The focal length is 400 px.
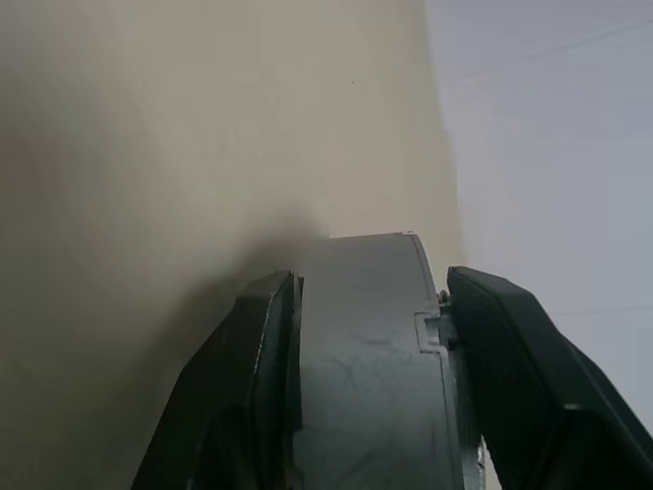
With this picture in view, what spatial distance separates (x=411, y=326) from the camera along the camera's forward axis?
7.5cm

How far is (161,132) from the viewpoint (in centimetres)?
9.3

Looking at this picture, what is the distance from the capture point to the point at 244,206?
11.6cm

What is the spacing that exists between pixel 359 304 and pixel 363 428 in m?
0.023

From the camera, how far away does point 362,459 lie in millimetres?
64

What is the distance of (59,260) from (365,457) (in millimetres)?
63

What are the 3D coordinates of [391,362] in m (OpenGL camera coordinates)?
(0.011, -0.020, -0.070)

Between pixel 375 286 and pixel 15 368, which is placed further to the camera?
pixel 375 286

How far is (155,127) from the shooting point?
3.62 inches

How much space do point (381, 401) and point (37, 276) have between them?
2.45 inches

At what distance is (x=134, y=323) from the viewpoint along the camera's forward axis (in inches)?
3.14

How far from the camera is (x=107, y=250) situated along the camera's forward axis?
0.078 meters

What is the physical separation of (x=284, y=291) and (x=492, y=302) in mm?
42

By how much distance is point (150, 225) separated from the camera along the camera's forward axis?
3.40 inches

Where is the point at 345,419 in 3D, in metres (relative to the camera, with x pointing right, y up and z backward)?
(0.003, -0.029, -0.067)

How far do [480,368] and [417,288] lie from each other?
0.063 ft

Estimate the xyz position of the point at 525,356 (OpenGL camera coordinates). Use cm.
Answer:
(3.1, -1.7, -6.2)

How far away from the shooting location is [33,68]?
7.1 cm

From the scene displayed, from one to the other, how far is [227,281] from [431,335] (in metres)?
0.055
